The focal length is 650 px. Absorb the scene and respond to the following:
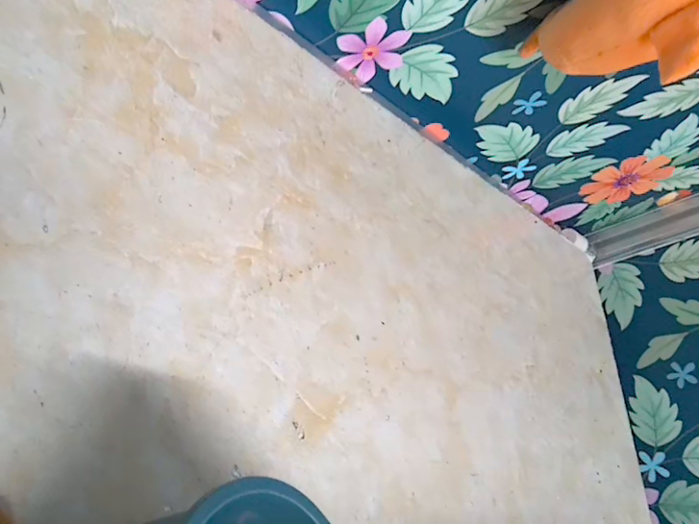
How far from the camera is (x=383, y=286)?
1.536 feet

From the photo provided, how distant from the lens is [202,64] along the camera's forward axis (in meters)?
0.386

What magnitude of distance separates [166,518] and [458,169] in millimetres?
487

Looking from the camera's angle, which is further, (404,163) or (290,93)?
(404,163)

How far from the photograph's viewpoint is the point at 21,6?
0.292 meters

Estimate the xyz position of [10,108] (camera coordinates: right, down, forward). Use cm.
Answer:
(-15.1, -6.4, 26.7)

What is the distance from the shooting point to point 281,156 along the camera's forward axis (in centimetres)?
42.1

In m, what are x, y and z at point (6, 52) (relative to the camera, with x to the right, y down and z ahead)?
(-0.157, -0.090, 0.276)

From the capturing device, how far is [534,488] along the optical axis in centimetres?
55.2

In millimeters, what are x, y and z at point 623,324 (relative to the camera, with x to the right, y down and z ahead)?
(323, 78, 880)

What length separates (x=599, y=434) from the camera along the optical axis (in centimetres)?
71.4

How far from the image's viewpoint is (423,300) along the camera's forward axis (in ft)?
1.667

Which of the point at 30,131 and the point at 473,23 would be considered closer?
the point at 30,131

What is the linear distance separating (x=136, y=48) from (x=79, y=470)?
0.710ft

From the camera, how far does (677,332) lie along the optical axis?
33.38 inches

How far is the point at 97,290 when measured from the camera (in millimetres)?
271

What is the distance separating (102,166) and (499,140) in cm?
48.2

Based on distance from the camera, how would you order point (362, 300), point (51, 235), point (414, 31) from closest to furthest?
point (51, 235) < point (362, 300) < point (414, 31)

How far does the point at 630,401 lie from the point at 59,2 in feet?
2.534

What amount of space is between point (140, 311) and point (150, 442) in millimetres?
57

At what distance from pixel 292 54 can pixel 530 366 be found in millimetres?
341

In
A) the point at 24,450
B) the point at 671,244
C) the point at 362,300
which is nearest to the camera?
the point at 24,450

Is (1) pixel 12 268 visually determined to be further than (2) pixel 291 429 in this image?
No
